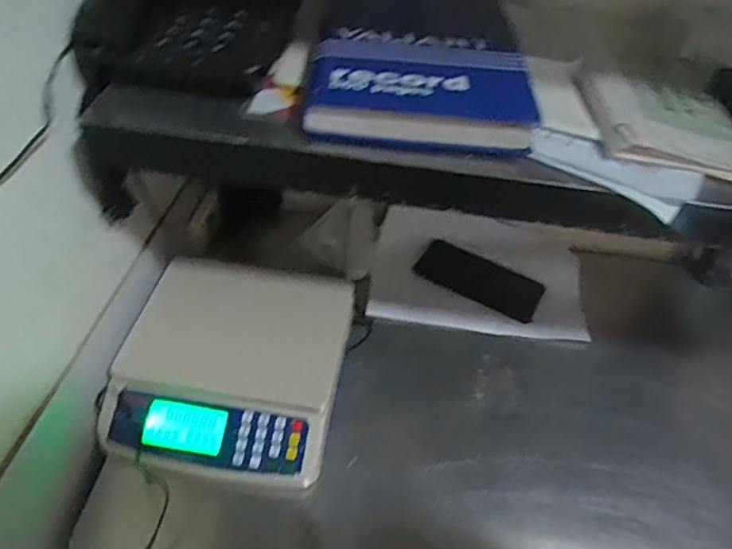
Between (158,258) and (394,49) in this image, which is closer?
(394,49)

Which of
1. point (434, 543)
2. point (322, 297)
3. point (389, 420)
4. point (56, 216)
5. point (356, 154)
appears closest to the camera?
point (356, 154)

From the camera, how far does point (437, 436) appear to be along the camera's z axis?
0.609 meters

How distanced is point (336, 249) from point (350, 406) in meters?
0.234

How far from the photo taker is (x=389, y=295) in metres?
0.783

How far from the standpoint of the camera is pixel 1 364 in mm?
433

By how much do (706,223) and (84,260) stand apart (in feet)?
1.701

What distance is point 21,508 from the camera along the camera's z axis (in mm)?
499

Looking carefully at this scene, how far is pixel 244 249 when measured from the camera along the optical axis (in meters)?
0.785

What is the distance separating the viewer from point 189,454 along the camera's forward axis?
55.0 centimetres

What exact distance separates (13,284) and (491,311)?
51.9cm

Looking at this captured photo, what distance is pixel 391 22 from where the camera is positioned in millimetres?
754

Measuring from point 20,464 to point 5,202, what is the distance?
239 millimetres

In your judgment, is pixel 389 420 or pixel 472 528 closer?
pixel 472 528

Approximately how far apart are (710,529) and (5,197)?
679mm

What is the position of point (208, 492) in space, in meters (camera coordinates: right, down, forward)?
(-0.148, 0.206, 0.543)

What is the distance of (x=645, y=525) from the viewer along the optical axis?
0.551 m

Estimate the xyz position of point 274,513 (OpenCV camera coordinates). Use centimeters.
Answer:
(-8.5, 22.3, 53.9)

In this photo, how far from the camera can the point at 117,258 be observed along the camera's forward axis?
1.906ft

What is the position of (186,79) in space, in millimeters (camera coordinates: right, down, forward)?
(-142, -155, 457)

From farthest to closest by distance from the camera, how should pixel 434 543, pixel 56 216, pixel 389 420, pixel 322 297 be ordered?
pixel 322 297 > pixel 389 420 > pixel 434 543 > pixel 56 216

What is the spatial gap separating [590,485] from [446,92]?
1.361 ft

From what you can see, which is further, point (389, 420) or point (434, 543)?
point (389, 420)
